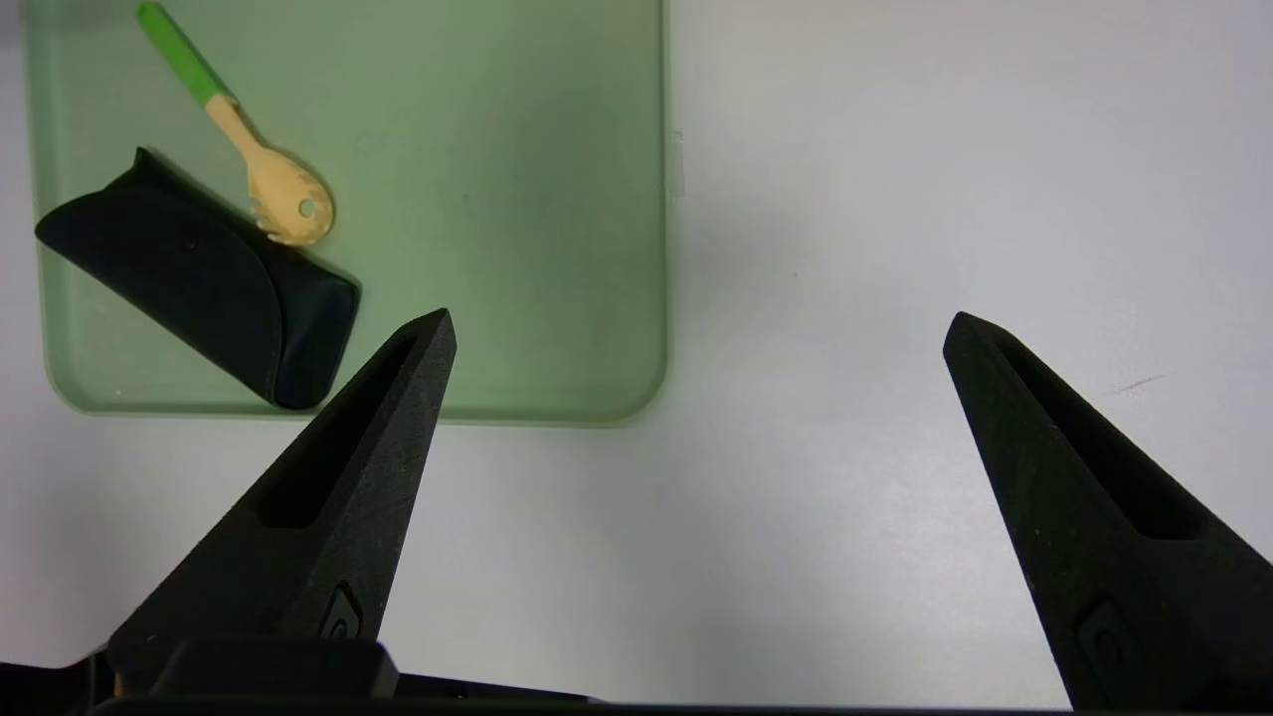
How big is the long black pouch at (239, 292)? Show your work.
Physical size: about 15.7 cm
Edges: (96, 192), (339, 362)
Size in the image = sqrt((339 - 96)^2 + (362 - 192)^2) = 297 px
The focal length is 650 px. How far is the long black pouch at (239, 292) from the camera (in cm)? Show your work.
Depth = focal length * physical size / size in the image = 650 * 15.7 / 297 = 34.4 cm
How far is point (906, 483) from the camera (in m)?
0.294
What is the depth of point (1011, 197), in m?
0.279
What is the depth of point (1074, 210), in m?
0.274
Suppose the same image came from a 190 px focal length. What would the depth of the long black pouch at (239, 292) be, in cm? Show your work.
Depth = focal length * physical size / size in the image = 190 * 15.7 / 297 = 10.0 cm
